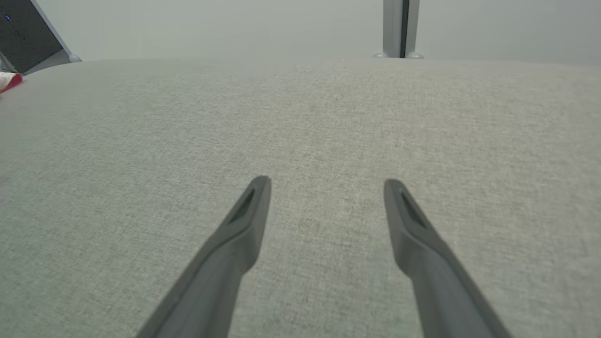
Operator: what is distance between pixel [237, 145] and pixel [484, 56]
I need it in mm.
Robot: 525
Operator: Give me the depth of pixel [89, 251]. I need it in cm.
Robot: 17.3
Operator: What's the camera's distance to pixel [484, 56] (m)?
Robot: 0.505
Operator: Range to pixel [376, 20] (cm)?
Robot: 54.2
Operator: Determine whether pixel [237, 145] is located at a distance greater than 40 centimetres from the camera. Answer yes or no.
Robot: No.
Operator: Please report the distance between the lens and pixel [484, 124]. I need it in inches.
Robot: 7.5
